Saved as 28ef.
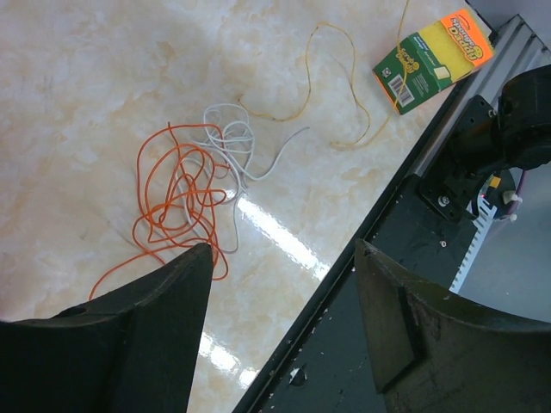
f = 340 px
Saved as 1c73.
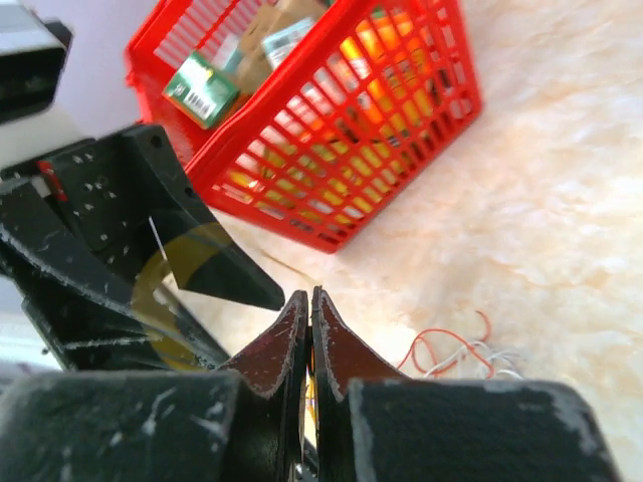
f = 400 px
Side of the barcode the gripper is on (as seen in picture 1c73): right
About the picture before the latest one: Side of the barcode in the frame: right.
